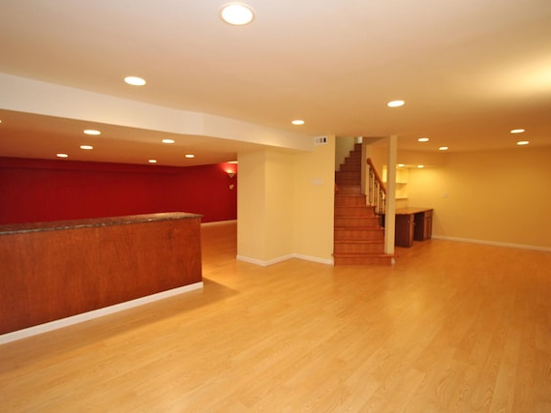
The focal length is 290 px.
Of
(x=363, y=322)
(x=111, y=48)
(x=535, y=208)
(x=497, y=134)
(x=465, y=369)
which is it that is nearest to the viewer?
(x=111, y=48)

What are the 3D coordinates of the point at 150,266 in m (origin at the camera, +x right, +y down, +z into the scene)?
(-1.57, 0.75, 3.55)

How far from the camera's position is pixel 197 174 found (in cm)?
983

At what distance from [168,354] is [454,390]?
2.24 metres

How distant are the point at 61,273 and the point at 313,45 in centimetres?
315

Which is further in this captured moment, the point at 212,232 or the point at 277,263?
the point at 212,232

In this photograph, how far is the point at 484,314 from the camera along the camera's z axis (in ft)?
11.0

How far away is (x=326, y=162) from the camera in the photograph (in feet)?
17.7

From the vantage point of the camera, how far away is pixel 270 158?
525 centimetres

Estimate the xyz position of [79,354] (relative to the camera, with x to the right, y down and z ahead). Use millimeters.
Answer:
(-1688, 1277, 2421)

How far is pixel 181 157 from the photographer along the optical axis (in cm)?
647

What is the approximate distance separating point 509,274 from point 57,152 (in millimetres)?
8491

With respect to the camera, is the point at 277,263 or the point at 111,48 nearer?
the point at 111,48

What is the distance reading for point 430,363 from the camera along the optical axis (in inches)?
94.7

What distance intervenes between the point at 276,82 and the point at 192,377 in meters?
2.50

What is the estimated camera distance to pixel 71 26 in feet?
5.24

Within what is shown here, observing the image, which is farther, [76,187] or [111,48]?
[76,187]

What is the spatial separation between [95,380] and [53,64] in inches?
93.8

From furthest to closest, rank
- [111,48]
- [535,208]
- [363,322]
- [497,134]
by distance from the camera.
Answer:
[535,208]
[497,134]
[363,322]
[111,48]

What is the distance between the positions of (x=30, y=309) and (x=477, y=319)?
463 centimetres

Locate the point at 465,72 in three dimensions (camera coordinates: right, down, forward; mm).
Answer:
(1504, -1069, 2324)

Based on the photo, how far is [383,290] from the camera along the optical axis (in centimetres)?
407

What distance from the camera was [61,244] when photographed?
9.41 ft
